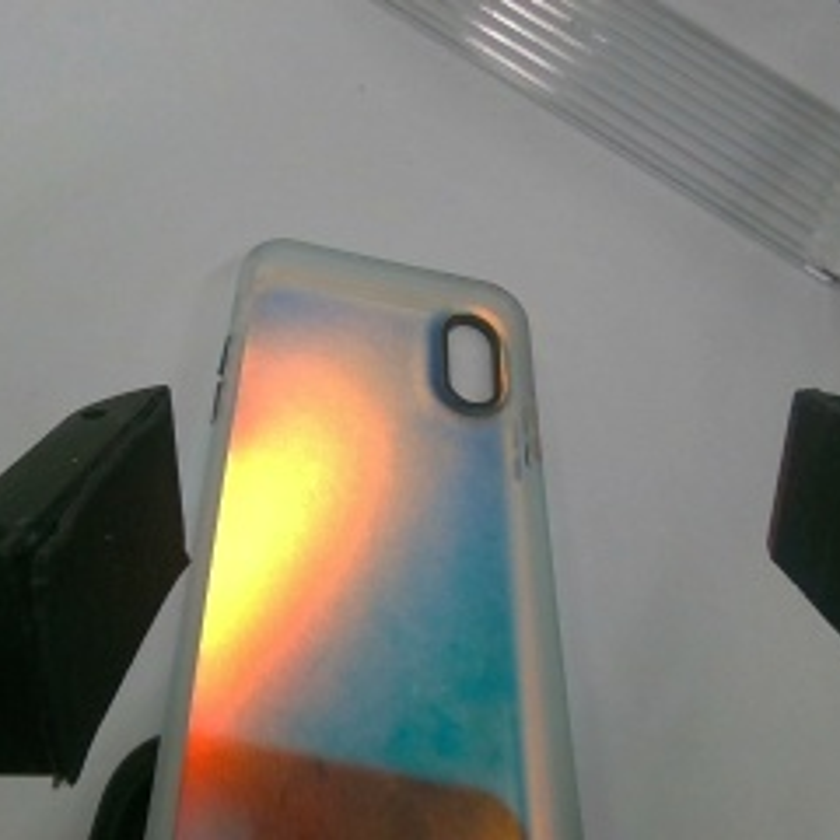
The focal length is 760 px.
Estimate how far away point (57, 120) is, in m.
0.203
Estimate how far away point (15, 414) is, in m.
0.164
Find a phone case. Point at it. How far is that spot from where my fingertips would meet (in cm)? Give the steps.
Where the fingertips would meet: at (467, 433), depth ≈ 11.2 cm
Phone case: at (372, 579), depth ≈ 16.5 cm
Ahead = object depth - fingertip depth = 16.5 - 11.2 = 5.3 cm
Right of the fingertips ≈ -1.6 cm
Down from the fingertips ≈ 3.3 cm
Distance = √(ahead² + right² + down²) = √(5.3² + (-1.6)² + 3.3²) = 6.4 cm
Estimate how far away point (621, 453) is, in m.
0.196
